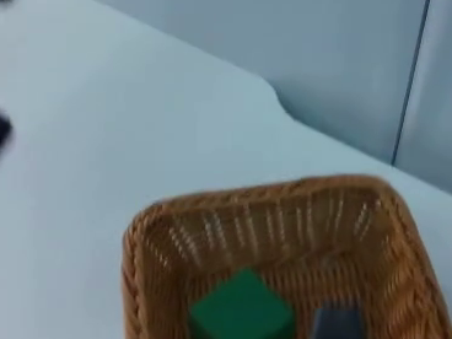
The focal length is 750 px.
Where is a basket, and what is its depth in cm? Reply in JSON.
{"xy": [329, 238], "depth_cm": 54.7}
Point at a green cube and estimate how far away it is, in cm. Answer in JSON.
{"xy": [240, 324], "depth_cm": 45.9}
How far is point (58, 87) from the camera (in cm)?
67.1
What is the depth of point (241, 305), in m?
0.468
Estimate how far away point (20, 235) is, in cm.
57.1
